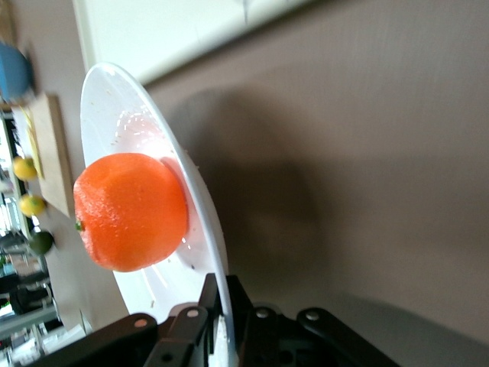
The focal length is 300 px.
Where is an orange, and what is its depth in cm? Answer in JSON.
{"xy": [131, 213], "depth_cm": 17.0}
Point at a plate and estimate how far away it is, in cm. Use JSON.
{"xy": [123, 121], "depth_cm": 21.3}
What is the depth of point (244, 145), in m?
0.192
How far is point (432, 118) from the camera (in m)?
0.110
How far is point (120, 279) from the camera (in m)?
0.277
